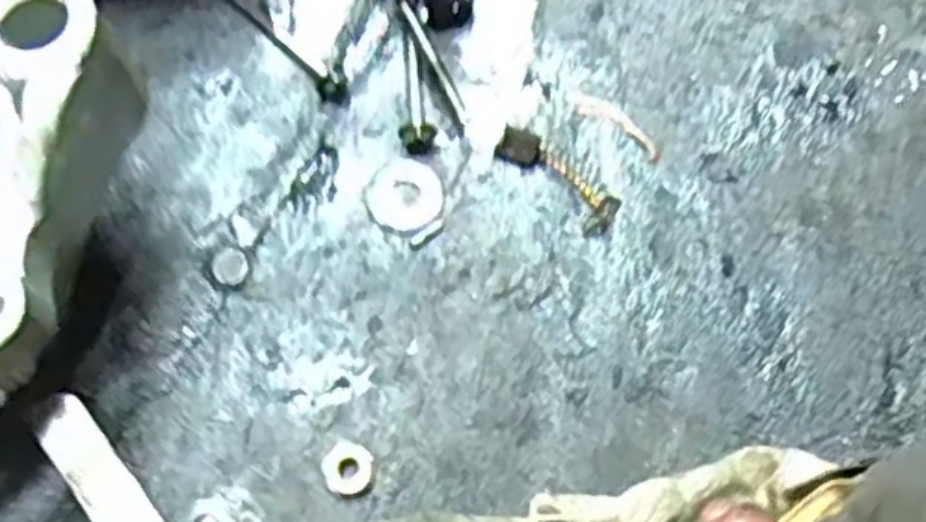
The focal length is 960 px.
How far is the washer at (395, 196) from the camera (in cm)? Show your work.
Edges: (364, 196), (444, 196)
Actual span ≈ 2.2 cm
Apparent span = 444 - 364 = 80 px
Depth = focal length × actual span / apparent span = 960 × 2.2 / 80 = 26.4 cm
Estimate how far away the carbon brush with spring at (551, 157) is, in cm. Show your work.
Edges: (503, 132), (610, 224)
Actual span ≈ 4.0 cm
Apparent span = √((610 - 503)² + (224 - 132)²) = 141 px
Depth = focal length × actual span / apparent span = 960 × 4.0 / 141 = 27.2 cm
